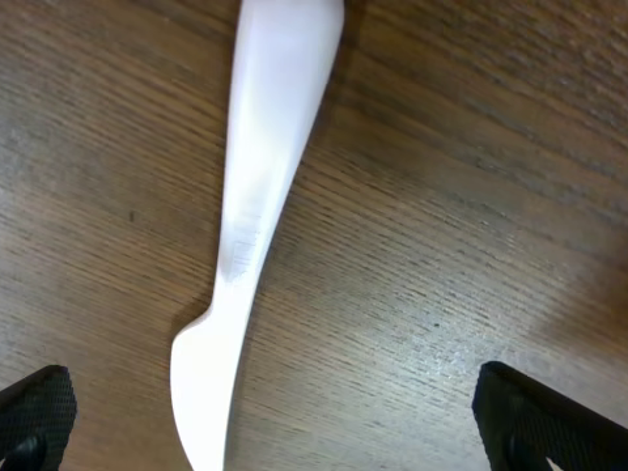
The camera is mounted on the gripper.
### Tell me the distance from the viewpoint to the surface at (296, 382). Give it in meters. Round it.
0.15 m

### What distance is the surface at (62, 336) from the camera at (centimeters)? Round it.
14 cm

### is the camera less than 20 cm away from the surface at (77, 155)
Yes

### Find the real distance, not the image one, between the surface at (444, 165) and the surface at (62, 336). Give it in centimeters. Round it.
13 cm

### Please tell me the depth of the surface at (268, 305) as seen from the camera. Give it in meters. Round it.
0.13 m

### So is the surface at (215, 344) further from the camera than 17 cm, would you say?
No

